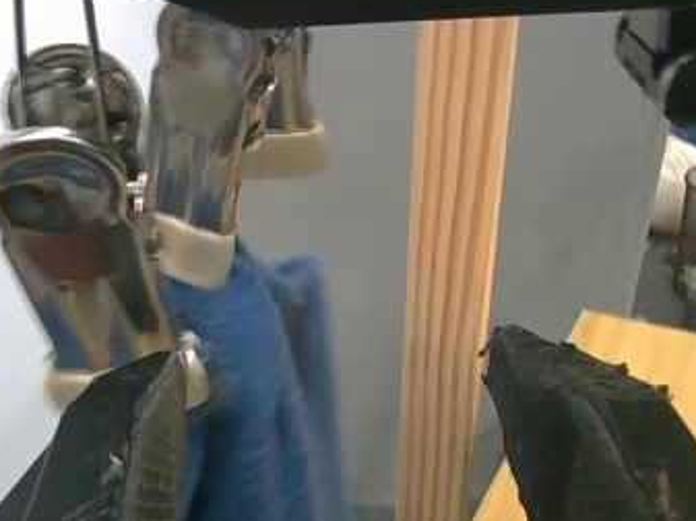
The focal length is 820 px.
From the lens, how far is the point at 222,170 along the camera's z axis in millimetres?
104

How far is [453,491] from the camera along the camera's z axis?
19.05 inches

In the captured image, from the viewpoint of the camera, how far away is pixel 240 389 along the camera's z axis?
0.360ft

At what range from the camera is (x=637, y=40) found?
92mm

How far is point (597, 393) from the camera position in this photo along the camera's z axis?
79 millimetres

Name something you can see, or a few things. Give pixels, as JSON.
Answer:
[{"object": "metal clip", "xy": [71, 230]}]

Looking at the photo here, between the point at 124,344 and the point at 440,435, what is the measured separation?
15.27 inches

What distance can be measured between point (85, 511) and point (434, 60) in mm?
365

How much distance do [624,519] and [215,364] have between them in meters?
0.057

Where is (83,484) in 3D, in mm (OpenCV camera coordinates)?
(-22, 19, 67)

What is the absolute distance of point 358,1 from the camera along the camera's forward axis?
0.260ft

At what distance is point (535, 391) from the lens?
88 millimetres

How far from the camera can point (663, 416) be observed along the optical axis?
75 mm

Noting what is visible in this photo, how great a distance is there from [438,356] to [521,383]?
14.22 inches

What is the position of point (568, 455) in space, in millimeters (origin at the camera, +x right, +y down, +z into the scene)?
(21, 19, 79)
